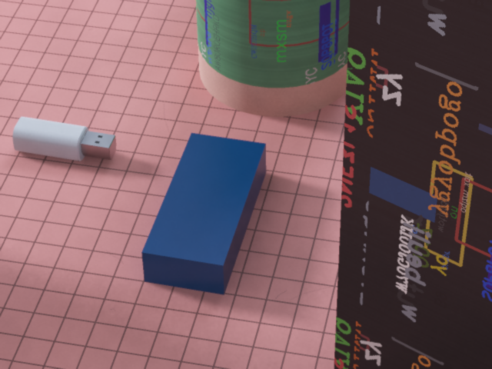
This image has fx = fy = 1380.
How far off is the plug at (61,140) from whoever took this picture?
approx. 21.2 inches
Along the optical axis, what's the offset from the spot at (393,310) to the spot at (270,1)?
approx. 4.6 inches
What is the distance between the camera and the block at (204,214)?
approx. 19.7 inches
What's the depth of the spot at (245,108) in this frame?
approx. 22.2 inches
